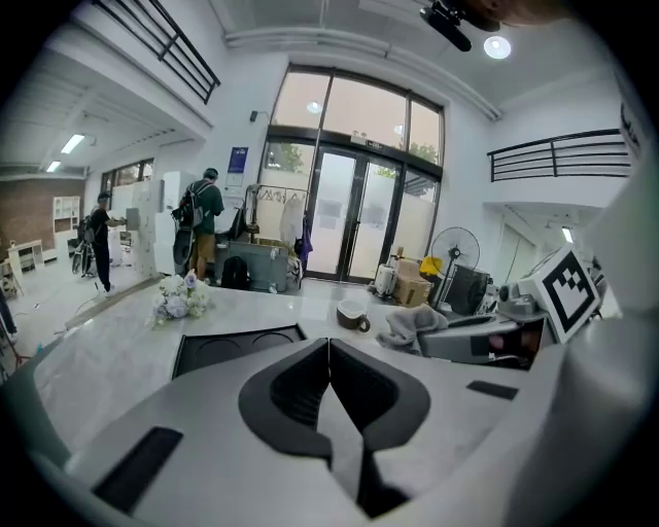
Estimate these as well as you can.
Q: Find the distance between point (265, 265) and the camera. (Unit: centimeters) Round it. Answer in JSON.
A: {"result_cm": 212}
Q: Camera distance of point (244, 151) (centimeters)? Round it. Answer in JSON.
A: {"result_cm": 203}
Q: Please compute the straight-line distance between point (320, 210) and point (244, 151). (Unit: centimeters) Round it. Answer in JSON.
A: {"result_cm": 163}
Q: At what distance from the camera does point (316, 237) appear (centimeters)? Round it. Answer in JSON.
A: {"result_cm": 279}
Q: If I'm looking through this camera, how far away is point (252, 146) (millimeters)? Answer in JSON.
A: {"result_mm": 2034}
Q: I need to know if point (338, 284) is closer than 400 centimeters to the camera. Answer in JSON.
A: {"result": true}
